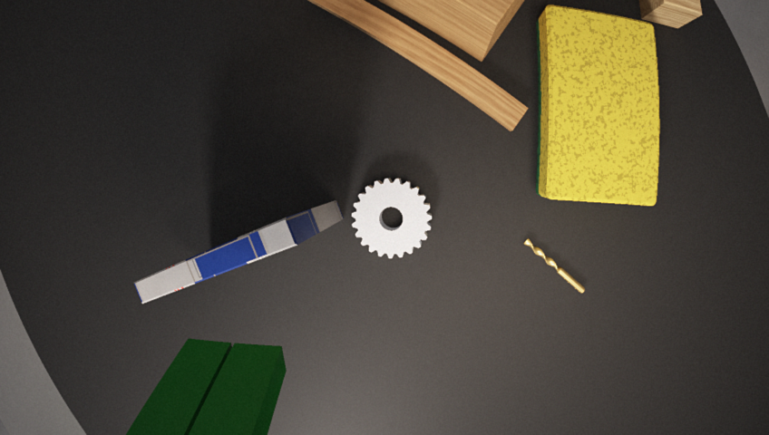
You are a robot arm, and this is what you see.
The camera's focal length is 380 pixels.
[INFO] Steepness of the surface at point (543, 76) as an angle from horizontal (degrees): 90
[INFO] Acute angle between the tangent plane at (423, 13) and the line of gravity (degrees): 0
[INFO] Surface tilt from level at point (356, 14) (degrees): 0
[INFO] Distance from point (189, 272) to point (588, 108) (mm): 228
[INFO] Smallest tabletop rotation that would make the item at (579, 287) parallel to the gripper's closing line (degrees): 38
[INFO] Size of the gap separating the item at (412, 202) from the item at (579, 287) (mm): 59
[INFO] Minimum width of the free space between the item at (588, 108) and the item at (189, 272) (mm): 121
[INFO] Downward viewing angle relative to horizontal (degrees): 79
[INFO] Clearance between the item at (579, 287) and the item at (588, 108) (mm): 27
